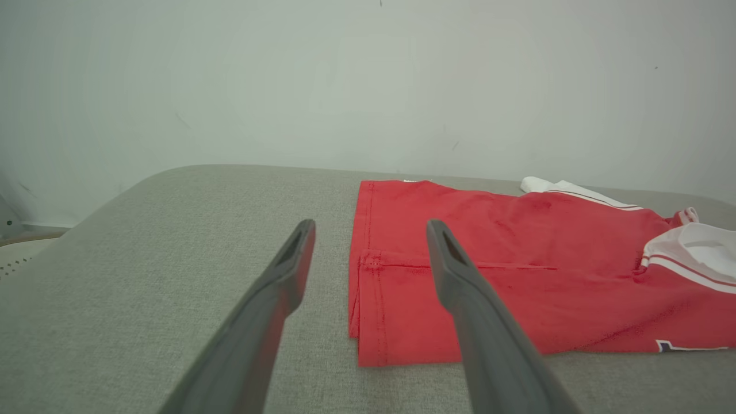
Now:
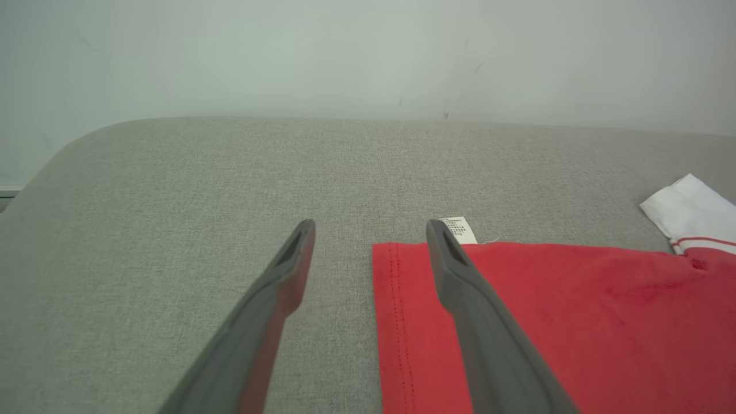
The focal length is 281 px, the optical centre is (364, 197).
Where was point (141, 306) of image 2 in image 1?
[201, 242]
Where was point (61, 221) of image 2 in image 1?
[150, 205]
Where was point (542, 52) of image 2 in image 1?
[499, 133]
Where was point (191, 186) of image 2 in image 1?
[241, 191]
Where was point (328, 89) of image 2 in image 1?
[341, 158]
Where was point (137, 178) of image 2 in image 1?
[204, 187]
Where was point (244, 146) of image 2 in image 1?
[278, 176]
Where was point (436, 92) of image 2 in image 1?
[422, 162]
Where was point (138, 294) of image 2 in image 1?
[200, 237]
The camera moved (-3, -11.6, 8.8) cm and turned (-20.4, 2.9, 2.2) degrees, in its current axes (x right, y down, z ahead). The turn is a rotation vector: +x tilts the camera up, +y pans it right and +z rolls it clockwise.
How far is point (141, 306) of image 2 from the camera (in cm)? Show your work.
In image 1: (201, 242)
Lens distortion: small
Corrected for the turn = (201, 242) rotated by (20.4, -2.9, -2.2) degrees = (181, 147)
Disparity in y = 147 − 306 = -159 px
Pixels from centre = 147 − 197 = -50 px
Depth = (focal length × move down − pixels from centre × move ahead) ÷ disparity = (281 × (-11.6) − (-50) × 8.8) ÷ (-159) = (-3259.6 − (-440)) ÷ (-159) = -2819.6 ÷ (-159) = 17.7 cm
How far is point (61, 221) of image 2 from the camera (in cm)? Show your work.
In image 1: (150, 205)
Lens distortion: too large to triangulate
Depth by eye ≈ 21.8 cm
